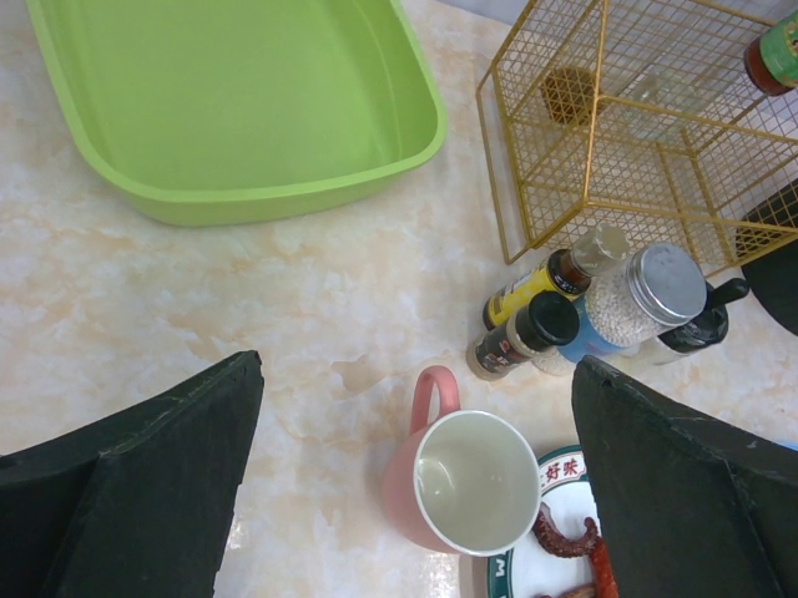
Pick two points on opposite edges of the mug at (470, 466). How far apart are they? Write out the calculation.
True size ≈ 8.3 cm
Endpoints: (441, 551), (489, 413)
Size in pixels = √((489 - 441)² + (551 - 413)²) = 146 px
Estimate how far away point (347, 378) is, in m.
0.414
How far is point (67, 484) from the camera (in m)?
0.068
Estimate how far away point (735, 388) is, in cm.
55.3
